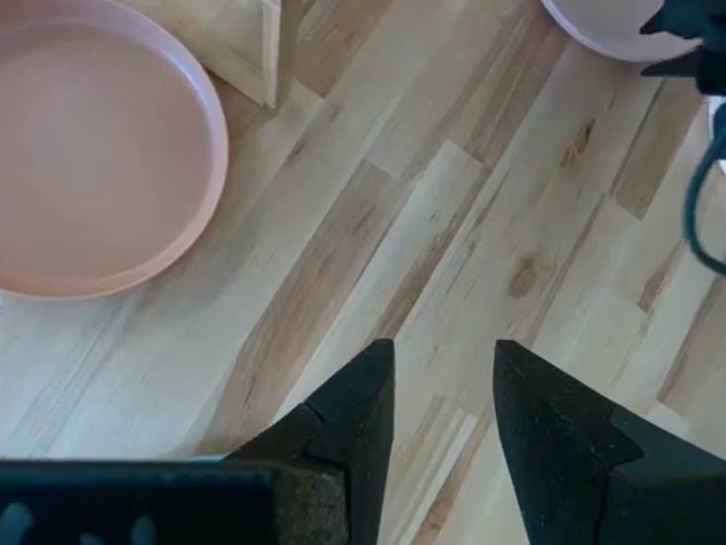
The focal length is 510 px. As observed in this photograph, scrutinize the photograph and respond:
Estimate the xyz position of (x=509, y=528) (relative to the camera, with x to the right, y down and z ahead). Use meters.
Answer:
(0.112, 0.195, 0.375)

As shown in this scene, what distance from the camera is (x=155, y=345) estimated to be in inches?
13.31

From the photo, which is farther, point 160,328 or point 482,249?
point 482,249

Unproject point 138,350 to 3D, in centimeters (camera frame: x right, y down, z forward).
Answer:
(-14.3, 5.0, 33.6)

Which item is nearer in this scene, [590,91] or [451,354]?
[451,354]

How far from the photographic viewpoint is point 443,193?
1.235ft

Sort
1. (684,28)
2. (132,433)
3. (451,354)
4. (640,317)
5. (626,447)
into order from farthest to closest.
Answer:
(640,317)
(451,354)
(132,433)
(684,28)
(626,447)

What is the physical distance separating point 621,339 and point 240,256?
30.6 centimetres

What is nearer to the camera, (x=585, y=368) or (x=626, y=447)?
(x=626, y=447)

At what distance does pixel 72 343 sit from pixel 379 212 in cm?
21.5

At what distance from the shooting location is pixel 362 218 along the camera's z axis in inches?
14.38

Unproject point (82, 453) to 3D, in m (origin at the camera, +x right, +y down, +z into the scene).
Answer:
(-0.174, 0.113, 0.328)

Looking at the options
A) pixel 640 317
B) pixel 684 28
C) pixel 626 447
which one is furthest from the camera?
pixel 640 317

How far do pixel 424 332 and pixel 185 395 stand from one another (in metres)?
0.168

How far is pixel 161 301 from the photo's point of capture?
340mm

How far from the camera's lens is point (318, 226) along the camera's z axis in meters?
0.360

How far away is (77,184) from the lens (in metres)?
0.333

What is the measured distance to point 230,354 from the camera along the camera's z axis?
346 millimetres

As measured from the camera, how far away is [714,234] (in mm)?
419

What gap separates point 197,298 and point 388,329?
0.131 m

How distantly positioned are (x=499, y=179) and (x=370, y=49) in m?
0.136

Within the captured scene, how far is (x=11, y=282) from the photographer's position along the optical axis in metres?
0.316

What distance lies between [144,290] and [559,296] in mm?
300
